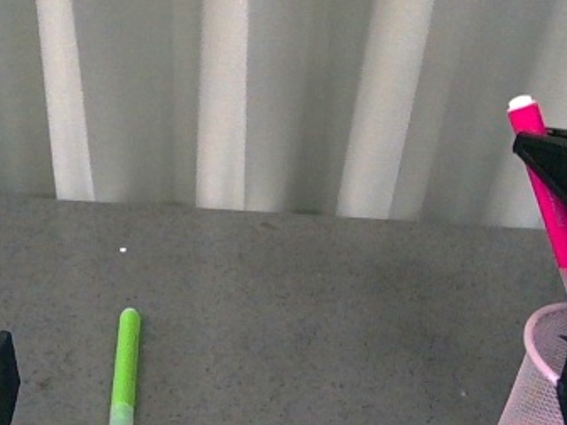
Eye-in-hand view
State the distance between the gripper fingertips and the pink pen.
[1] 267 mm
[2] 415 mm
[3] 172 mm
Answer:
1
